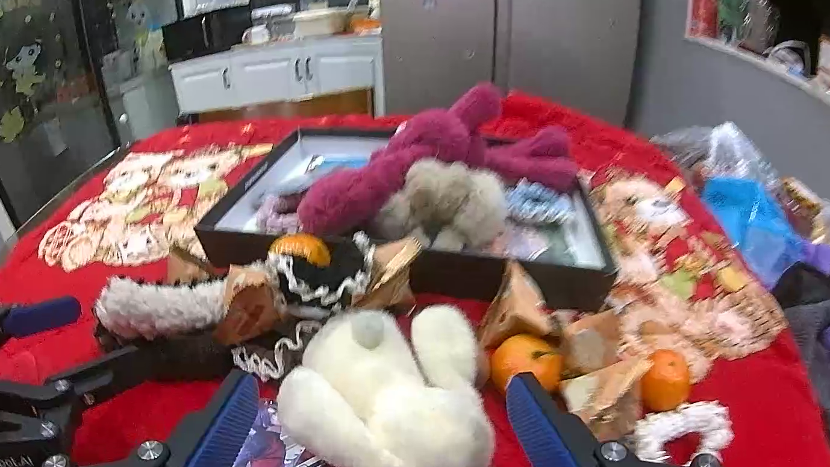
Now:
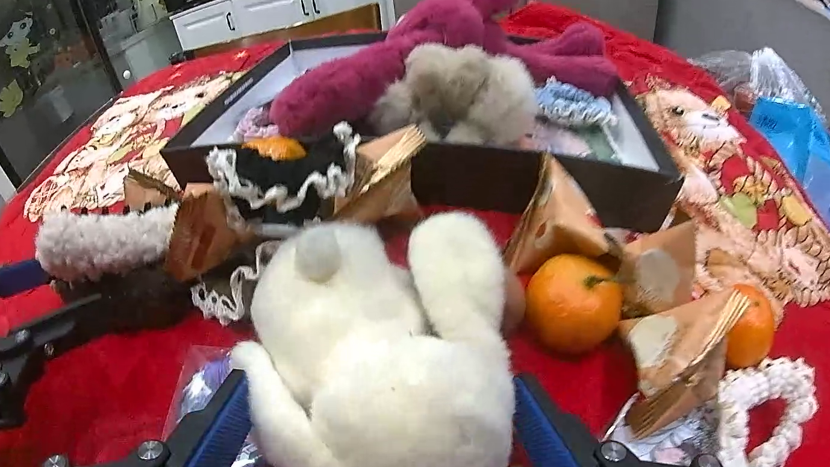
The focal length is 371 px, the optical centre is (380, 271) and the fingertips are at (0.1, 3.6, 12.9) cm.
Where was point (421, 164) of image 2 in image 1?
[416, 265]
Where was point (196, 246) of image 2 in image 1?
[244, 320]
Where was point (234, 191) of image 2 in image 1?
[292, 288]
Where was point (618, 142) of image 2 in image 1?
[574, 235]
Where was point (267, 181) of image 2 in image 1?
[315, 282]
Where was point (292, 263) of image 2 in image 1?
[349, 336]
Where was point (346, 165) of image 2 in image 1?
[365, 270]
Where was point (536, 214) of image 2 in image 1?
[500, 305]
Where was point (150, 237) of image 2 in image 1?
[201, 308]
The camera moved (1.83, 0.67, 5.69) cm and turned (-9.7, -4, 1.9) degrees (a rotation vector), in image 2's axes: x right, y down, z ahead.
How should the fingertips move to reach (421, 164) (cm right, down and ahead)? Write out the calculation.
Match in image 1: (416, 265)
Lens distortion: too large to triangulate
Depth by eye ≈ 17.2 cm
Right of the camera ≈ 2.0 cm
Down from the camera ≈ -5.1 cm
From the fingertips = (right, down, depth) - fingertips = (2.0, -5.1, 17.2) - (0.1, 3.6, 12.9) = (1.9, -8.7, 4.3) cm
Would the fingertips close on that exact spot? no
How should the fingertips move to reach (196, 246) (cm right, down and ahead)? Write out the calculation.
Match in image 1: (244, 320)
Lens distortion: too large to triangulate
Depth by eye ≈ 14.5 cm
Right of the camera ≈ -7.9 cm
Down from the camera ≈ -1.0 cm
From the fingertips = (right, down, depth) - fingertips = (-7.9, -1.0, 14.5) - (0.1, 3.6, 12.9) = (-8.0, -4.6, 1.6) cm
Would the fingertips close on that exact spot? no
